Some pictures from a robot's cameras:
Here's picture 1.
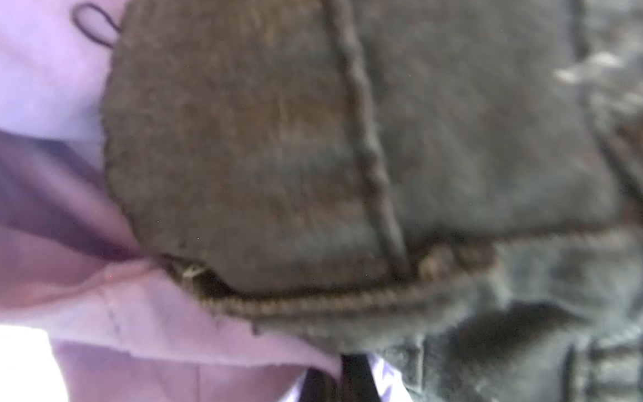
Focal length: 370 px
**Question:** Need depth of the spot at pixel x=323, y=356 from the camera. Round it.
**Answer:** 0.08 m

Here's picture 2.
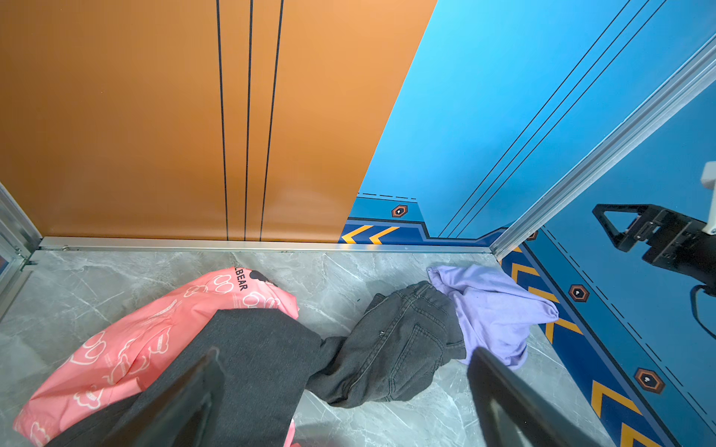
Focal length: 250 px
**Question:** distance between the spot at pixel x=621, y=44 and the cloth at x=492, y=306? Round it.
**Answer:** 0.56 m

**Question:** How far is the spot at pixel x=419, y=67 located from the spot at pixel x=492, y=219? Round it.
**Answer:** 0.56 m

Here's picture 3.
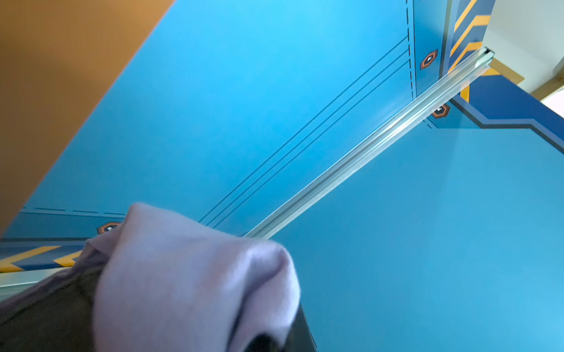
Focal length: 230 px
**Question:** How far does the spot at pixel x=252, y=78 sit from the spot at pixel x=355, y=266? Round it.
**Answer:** 0.57 m

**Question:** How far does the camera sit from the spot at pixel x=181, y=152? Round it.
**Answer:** 0.39 m

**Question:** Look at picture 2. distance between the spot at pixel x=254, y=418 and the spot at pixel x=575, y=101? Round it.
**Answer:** 0.79 m

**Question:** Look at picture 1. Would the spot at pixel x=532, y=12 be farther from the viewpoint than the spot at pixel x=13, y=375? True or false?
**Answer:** false

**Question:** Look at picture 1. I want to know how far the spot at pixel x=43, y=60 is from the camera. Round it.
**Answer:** 0.08 m

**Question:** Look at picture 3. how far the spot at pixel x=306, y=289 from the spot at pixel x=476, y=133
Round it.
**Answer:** 0.62 m

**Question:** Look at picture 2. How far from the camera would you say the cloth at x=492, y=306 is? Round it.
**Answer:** 0.65 m

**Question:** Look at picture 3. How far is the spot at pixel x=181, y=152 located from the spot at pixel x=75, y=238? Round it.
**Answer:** 0.26 m

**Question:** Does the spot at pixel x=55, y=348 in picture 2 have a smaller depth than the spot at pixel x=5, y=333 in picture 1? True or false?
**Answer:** false

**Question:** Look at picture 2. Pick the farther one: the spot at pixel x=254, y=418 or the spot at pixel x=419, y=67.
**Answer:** the spot at pixel x=419, y=67

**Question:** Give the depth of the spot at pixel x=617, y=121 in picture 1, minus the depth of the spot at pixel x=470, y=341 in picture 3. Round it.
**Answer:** -0.49 m

